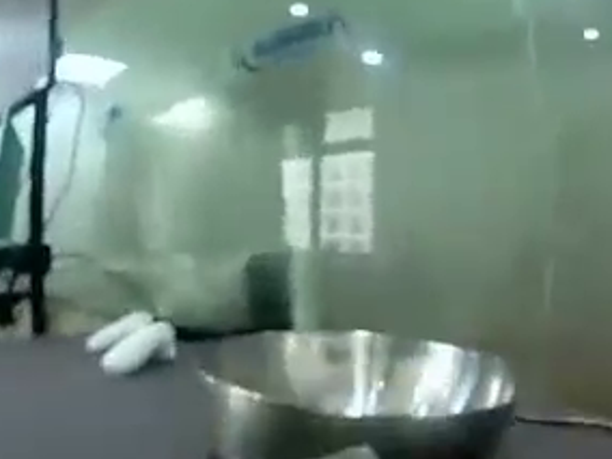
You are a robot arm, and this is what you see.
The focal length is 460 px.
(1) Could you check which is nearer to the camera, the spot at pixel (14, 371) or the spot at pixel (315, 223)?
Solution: The spot at pixel (14, 371).
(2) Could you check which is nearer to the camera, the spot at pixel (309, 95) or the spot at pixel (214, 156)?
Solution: The spot at pixel (309, 95).
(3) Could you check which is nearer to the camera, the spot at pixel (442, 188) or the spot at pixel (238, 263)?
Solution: The spot at pixel (442, 188).
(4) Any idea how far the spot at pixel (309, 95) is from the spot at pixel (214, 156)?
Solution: Around 9.7 in.
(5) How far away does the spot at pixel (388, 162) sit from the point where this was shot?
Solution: Around 25.1 in.
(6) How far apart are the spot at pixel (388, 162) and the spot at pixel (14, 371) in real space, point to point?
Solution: Around 22.8 in.
